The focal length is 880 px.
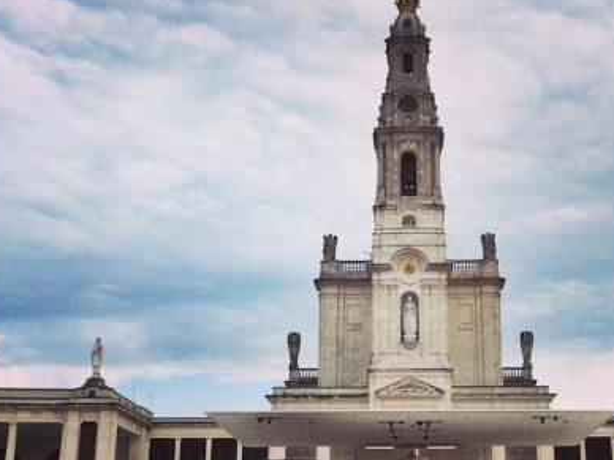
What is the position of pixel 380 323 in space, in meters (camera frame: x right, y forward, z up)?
(5.69, 67.17, -7.20)

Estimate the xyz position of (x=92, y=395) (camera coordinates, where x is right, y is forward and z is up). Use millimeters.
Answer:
(-14223, 60182, -11158)

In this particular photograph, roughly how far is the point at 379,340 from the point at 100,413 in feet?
68.0

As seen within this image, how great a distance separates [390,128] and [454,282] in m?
13.8

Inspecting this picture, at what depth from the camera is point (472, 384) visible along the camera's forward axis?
69225 millimetres

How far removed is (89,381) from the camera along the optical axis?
60.8m

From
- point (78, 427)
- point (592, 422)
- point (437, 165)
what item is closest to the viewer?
point (592, 422)

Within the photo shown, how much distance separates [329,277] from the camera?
7305 centimetres

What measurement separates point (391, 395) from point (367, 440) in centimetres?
969

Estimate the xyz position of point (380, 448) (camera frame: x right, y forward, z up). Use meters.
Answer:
(4.72, 55.67, -14.02)

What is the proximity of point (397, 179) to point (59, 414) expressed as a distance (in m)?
31.2

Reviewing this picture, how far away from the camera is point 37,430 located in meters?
69.3

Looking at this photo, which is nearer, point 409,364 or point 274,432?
point 274,432

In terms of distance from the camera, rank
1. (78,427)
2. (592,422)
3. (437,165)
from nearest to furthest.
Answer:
(592,422) < (78,427) < (437,165)

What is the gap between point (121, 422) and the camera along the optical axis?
205 ft

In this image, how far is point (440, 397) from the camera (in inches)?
2485

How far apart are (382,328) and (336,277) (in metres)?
7.58

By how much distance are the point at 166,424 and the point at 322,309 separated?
15330 millimetres

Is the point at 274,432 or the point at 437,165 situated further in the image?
the point at 437,165

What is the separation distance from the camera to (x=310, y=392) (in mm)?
66278

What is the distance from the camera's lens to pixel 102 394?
6015cm

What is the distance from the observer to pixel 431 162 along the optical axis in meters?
71.6

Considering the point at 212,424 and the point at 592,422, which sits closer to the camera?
the point at 592,422
